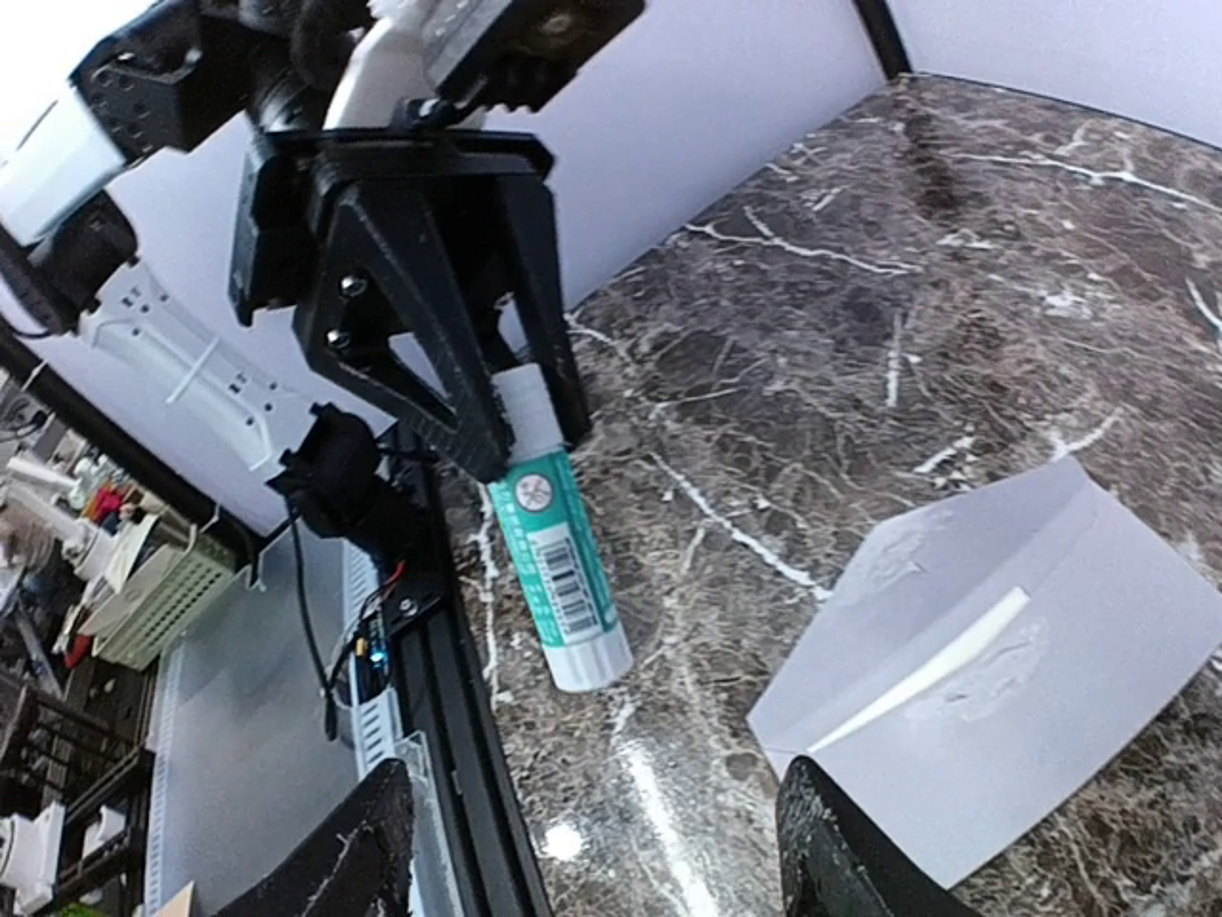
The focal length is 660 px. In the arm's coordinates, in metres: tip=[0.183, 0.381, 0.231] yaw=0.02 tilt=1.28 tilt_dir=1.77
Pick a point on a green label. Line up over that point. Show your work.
Green label: pixel (541, 511)
Going straight down, the gripper lands at: (851, 888)
Gap right in the image ≈ -0.022 m
Gap up in the image ≈ 0.077 m
Image right, in the arm's axes = (cos(yaw), sin(yaw)) = (cos(0.02), sin(0.02)) = (1.000, 0.020)
Image up, in the arm's axes = (-sin(yaw), cos(yaw)) = (-0.020, 1.000)
Move = gap right × image right + gap up × image up = -0.022 × (1.000, 0.020) + 0.077 × (-0.020, 1.000) = (-0.024, 0.077) m
Goal = tip + move = (0.183, 0.381) + (-0.024, 0.077) = (0.159, 0.458) m
Distance to move = √((-0.024)² + 0.077²) = 0.081 m
Lined up to begin with (within 0.02 m)? 0.081 ≥ 0.02, so no
